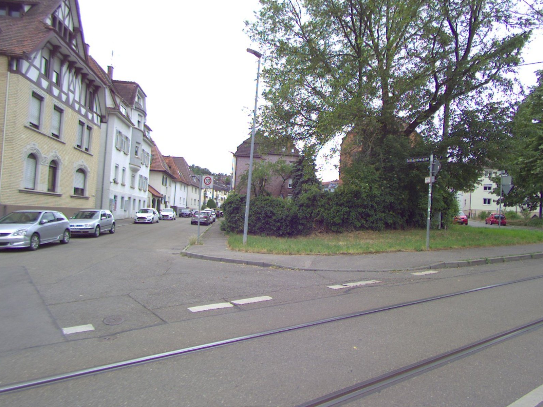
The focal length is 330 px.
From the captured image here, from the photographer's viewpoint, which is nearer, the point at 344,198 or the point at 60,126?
the point at 344,198

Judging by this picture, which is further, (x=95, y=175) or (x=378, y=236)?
(x=95, y=175)

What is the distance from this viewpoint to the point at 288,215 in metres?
18.3

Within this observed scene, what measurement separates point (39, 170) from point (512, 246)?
75.9 feet

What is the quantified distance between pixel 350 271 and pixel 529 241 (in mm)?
11748

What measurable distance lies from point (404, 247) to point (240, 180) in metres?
46.3

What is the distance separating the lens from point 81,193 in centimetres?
2416

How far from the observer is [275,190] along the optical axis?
6425cm

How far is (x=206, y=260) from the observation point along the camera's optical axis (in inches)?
377

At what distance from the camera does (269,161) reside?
5806 centimetres

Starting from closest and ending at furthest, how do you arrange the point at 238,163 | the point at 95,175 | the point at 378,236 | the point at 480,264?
the point at 480,264 < the point at 378,236 < the point at 95,175 < the point at 238,163

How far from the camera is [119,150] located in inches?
1239

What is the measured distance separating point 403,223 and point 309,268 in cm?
1184

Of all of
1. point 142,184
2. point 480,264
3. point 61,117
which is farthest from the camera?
point 142,184

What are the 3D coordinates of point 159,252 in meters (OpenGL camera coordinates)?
(-4.11, -1.73, -12.06)

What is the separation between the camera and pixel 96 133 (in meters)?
25.9

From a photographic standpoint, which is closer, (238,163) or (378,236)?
(378,236)

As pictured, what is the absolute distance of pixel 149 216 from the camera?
101ft

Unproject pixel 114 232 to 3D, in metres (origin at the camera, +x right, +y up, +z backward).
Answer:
(-8.93, -1.61, -18.52)

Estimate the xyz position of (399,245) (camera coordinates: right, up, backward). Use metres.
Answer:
(4.33, -1.37, -11.53)

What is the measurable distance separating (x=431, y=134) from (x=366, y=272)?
13032mm

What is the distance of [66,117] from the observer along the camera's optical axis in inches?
826

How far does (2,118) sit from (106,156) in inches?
531
